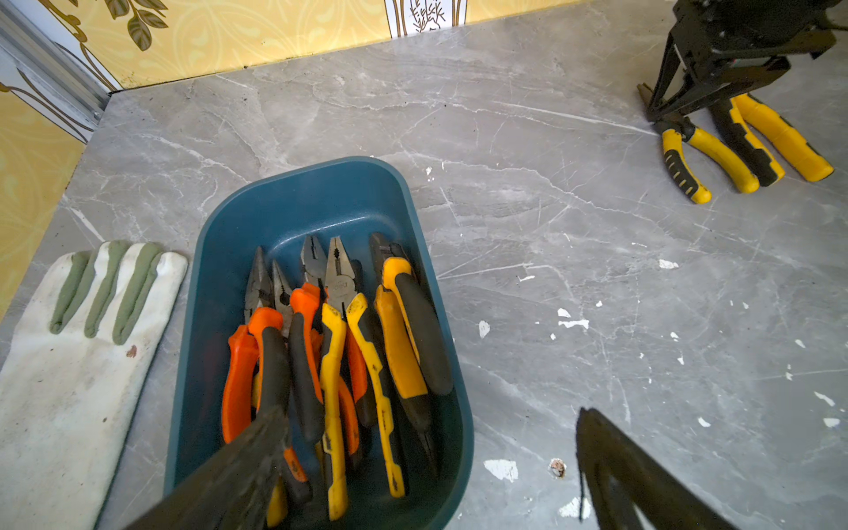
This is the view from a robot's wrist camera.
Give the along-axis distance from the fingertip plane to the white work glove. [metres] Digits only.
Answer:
0.116
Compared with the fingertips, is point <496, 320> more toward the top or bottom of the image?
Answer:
Top
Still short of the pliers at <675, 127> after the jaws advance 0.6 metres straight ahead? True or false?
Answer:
False
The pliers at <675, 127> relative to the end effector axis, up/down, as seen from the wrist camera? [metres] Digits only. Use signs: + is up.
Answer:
0.061
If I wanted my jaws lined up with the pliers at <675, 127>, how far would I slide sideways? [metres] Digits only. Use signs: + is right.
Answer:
0.254
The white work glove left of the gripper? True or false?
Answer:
True
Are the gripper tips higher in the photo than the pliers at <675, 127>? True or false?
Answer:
False
